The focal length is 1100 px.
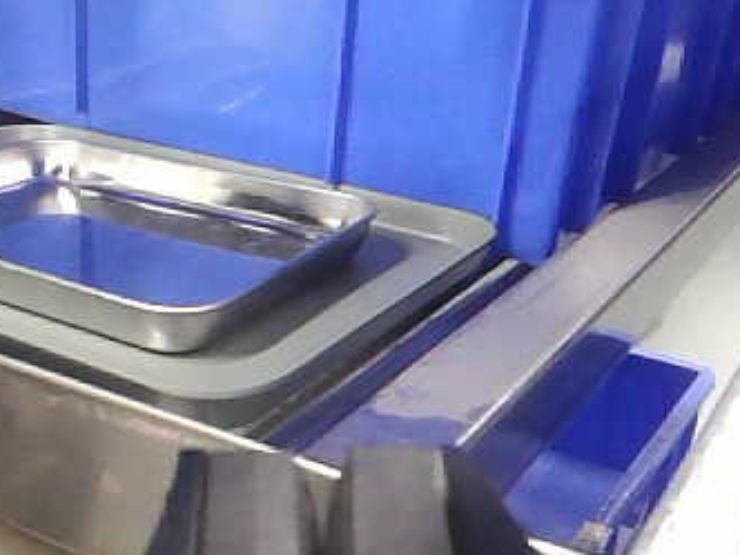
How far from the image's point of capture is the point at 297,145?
601 mm

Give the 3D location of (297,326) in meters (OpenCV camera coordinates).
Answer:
(-0.029, 0.020, 0.439)

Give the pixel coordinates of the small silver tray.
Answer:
(94,246)

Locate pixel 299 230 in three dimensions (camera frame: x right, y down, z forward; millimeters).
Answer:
(-36, -24, 564)

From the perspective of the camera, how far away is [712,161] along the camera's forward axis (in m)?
0.68

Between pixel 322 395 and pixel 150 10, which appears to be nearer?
pixel 322 395

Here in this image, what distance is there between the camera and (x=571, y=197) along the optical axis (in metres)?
0.55

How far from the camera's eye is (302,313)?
0.45 meters

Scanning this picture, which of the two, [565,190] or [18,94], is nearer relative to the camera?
[565,190]

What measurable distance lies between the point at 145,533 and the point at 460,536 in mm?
272

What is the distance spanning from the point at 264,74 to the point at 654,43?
205 millimetres

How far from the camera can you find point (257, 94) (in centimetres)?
60.5

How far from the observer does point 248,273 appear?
509 mm

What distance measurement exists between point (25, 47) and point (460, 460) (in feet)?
2.11

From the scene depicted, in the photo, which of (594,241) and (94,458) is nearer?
(94,458)

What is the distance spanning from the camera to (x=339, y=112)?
57.4cm

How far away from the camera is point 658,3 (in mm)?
555

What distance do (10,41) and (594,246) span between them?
0.40 m
